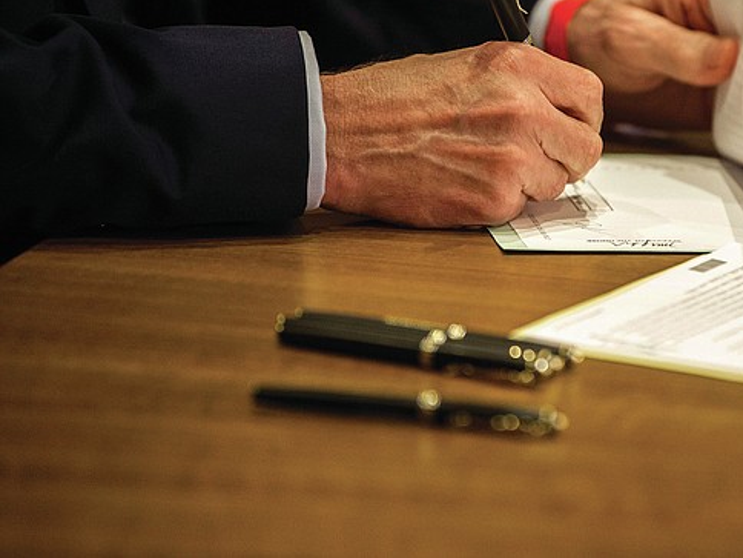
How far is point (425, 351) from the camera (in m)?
2.018
